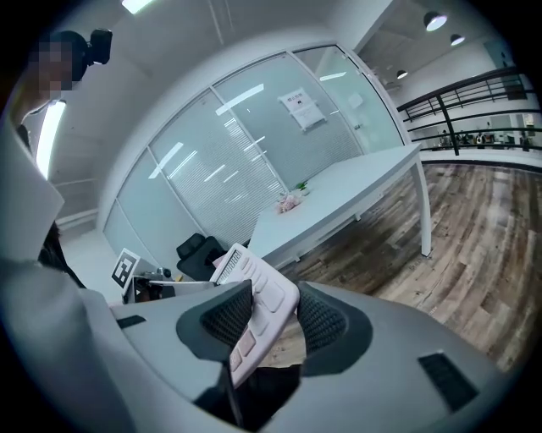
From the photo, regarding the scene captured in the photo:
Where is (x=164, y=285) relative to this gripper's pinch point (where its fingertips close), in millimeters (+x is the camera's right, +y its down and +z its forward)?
(-143, 41, 27)

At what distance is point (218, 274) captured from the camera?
181 millimetres

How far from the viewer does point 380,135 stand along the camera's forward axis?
4.353ft

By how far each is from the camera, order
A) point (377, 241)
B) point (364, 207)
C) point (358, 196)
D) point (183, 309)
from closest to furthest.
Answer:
point (183, 309) < point (358, 196) < point (377, 241) < point (364, 207)

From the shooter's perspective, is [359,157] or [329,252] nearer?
[359,157]

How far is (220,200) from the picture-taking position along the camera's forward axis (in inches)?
55.40

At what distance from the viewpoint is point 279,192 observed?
1420 millimetres

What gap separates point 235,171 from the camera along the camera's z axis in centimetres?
134.1

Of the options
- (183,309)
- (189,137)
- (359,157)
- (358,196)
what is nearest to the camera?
(183,309)

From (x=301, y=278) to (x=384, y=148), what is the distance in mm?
2137

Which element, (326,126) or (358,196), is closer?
(358,196)

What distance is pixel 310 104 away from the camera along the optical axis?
46.29 inches

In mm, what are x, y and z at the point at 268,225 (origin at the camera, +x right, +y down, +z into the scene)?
(-26, 45, 774)

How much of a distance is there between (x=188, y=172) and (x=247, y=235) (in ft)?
3.445

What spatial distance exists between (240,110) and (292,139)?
691 mm

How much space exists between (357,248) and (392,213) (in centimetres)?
61.6

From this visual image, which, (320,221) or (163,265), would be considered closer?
(320,221)

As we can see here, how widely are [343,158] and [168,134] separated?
2.210 meters

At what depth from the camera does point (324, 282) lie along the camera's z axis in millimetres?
1068

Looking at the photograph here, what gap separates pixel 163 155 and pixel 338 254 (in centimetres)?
238.4

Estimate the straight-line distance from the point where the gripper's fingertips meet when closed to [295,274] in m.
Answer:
1.452

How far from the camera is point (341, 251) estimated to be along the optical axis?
124.7 cm

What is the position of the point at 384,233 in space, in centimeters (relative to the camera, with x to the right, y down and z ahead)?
(110.0, 15.8, 103.3)

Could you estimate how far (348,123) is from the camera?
4.063 feet

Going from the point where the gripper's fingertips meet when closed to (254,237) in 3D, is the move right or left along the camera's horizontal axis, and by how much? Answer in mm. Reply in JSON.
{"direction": "left", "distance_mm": 103}

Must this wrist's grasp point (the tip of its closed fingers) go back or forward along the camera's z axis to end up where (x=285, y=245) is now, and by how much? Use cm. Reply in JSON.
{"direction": "forward", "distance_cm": 34.0}

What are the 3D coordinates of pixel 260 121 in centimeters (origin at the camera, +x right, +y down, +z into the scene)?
(-14.2, -107.7, 122.2)
